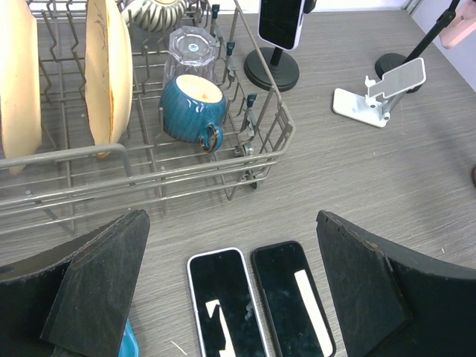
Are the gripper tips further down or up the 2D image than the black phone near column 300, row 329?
up

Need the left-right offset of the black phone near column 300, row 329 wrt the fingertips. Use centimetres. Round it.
right by 8

